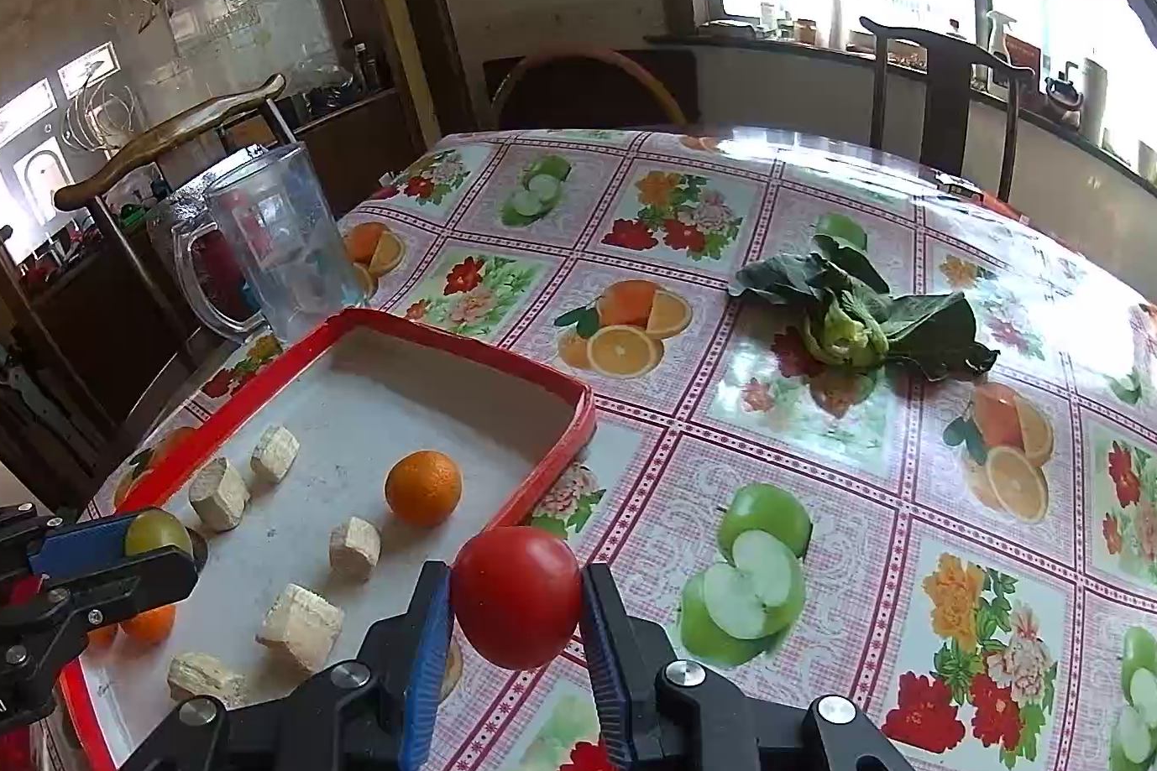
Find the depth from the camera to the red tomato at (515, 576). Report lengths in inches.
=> From the viewpoint of this photo, the red tomato at (515, 576) is 4.3 inches away.
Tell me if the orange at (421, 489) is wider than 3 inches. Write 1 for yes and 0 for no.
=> 0
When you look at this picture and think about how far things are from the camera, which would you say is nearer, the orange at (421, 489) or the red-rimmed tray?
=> Of the red-rimmed tray and the orange at (421, 489), the one nearer the lens is the orange.
